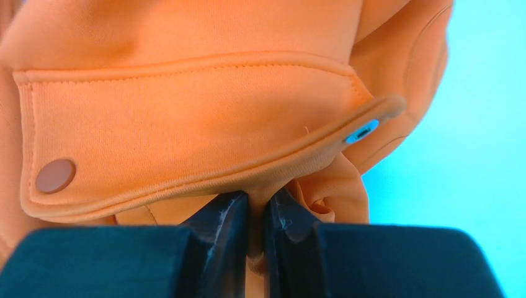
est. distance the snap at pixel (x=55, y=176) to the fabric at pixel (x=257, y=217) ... 8.9 centimetres
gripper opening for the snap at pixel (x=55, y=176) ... 1.7 centimetres
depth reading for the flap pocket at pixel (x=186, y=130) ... 11.2 centimetres
